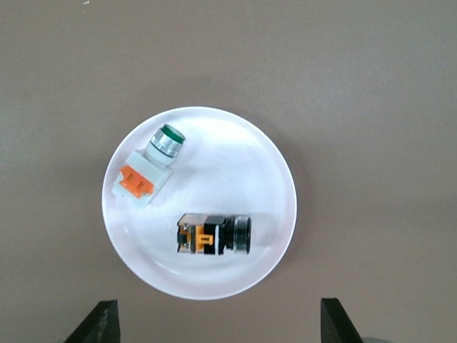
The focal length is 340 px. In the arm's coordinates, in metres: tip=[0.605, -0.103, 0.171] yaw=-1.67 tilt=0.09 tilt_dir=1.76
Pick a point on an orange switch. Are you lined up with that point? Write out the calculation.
Orange switch: pixel (214, 236)
Where the gripper would land: (243, 222)
Offset right in the image ≈ -0.024 m
Offset up in the image ≈ -0.009 m
Image right, in the arm's axes = (cos(yaw), sin(yaw)) = (cos(-1.67), sin(-1.67)) = (-0.099, -0.995)
Image up, in the arm's axes = (-sin(yaw), cos(yaw)) = (0.995, -0.099)
Move = offset right × image right + offset up × image up = -0.024 × (-0.099, -0.995) + (-0.009) × (0.995, -0.099) = (-0.007, 0.025) m
New position = tip + move = (0.605, -0.103) + (-0.007, 0.025) = (0.598, -0.078) m
Length of the move = √((-0.007)² + 0.025²) = 0.026 m
Lined up (within 0.02 m)? 0.026 ≥ 0.02, so no
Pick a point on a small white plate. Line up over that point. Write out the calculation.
Small white plate: pixel (254, 148)
Where the gripper would land: (243, 222)
Offset right in the image ≈ 0.010 m
Offset up in the image ≈ 0.066 m
Image right, in the arm's axes = (cos(yaw), sin(yaw)) = (cos(-1.67), sin(-1.67)) = (-0.099, -0.995)
Image up, in the arm's axes = (-sin(yaw), cos(yaw)) = (0.995, -0.099)
Move = offset right × image right + offset up × image up = 0.010 × (-0.099, -0.995) + 0.066 × (0.995, -0.099) = (0.065, -0.016) m
New position = tip + move = (0.605, -0.103) + (0.065, -0.016) = (0.670, -0.119) m
Length of the move = √(0.065² + (-0.016)²) = 0.067 m
Lined up before the move (within 0.02 m)? 0.067 ≥ 0.02, so no
